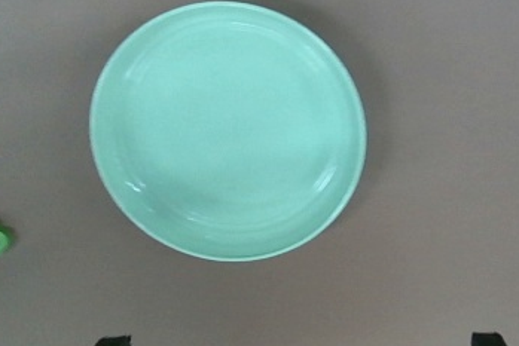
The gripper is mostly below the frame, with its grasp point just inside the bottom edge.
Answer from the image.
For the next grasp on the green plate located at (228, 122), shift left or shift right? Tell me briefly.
The green plate? left.
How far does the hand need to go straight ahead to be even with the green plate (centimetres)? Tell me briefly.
Approximately 28.0 cm.
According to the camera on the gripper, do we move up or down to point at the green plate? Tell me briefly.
Head up to aim at the green plate.
